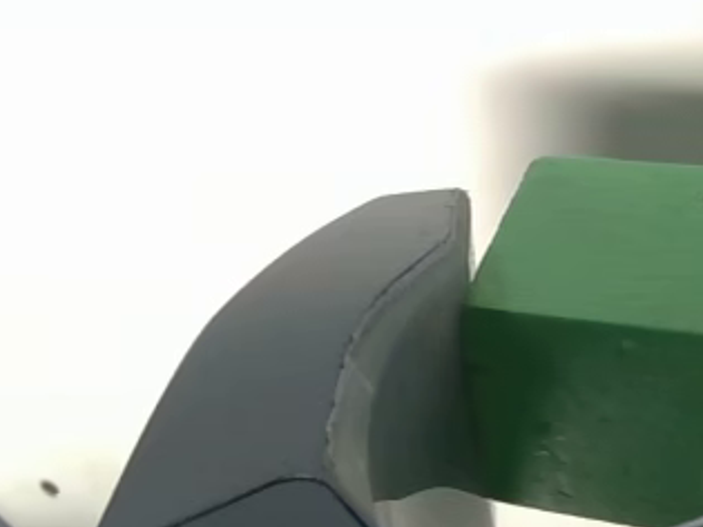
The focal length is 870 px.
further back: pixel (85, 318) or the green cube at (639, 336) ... pixel (85, 318)
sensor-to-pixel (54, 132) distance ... 25.6 centimeters
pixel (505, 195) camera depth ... 20.8 centimeters
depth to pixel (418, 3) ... 19.0 centimeters
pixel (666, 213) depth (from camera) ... 11.1 centimeters
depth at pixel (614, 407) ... 10.3 centimeters
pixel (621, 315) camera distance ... 9.7 centimeters
